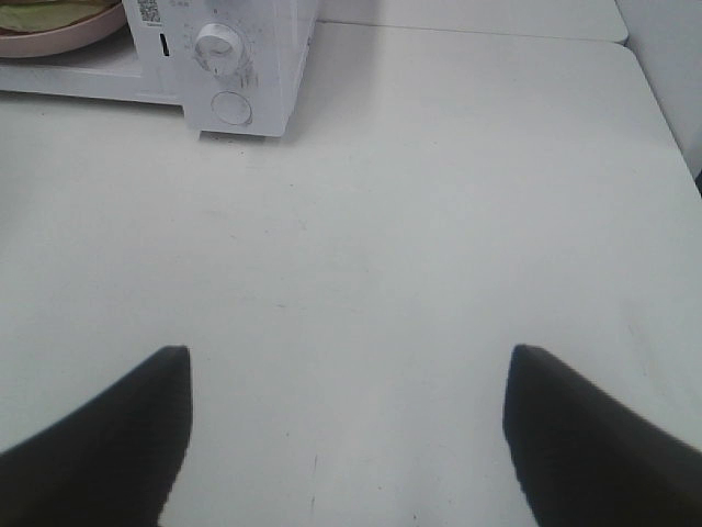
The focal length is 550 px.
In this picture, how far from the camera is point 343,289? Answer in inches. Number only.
16.9

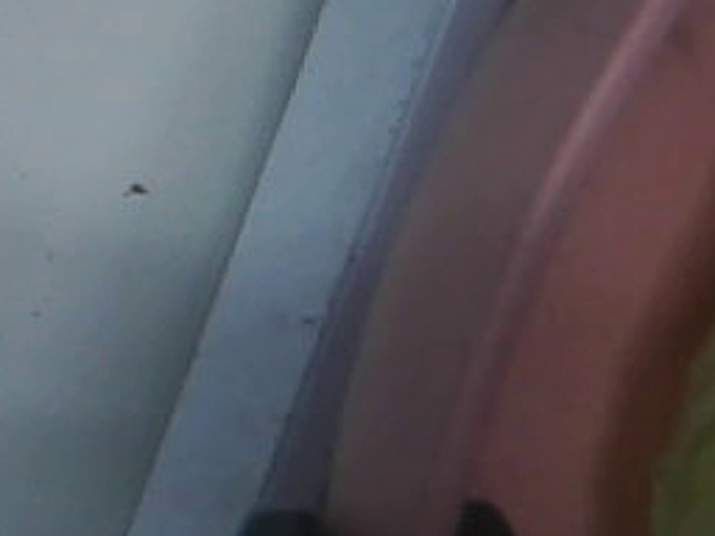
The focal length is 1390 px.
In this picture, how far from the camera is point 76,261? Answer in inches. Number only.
7.6

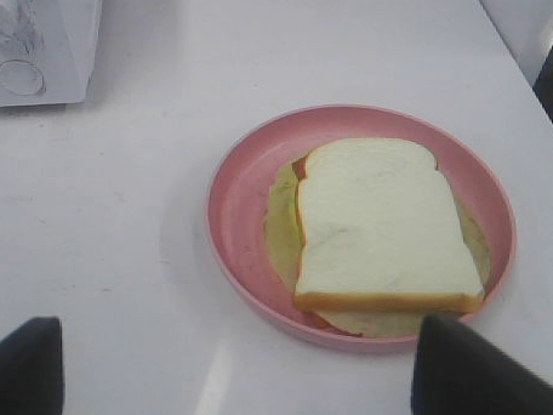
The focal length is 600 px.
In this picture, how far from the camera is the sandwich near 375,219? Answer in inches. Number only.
15.2

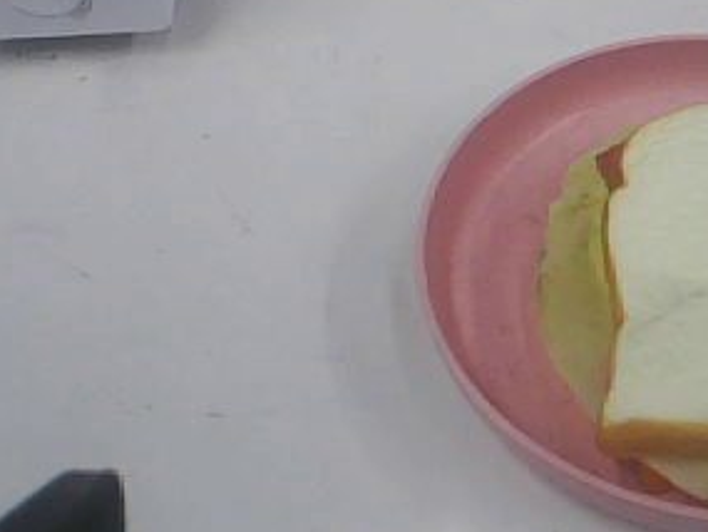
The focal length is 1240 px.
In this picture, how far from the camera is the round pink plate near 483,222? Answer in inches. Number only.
17.7

